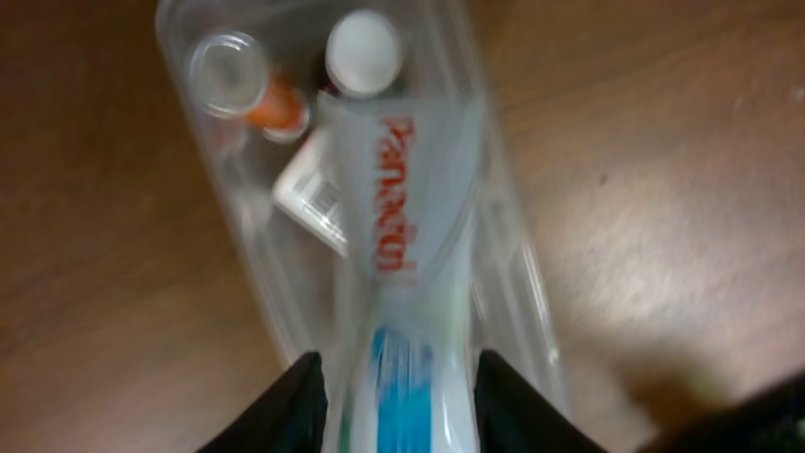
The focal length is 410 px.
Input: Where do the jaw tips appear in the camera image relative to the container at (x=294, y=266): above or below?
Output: below
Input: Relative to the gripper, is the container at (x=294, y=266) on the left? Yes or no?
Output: yes
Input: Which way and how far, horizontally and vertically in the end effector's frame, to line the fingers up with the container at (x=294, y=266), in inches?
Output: 3.0 in left and 3.2 in down
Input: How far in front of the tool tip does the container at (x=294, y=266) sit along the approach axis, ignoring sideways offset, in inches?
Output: 7.0 in
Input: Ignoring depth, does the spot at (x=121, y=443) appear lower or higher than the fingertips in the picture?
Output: lower
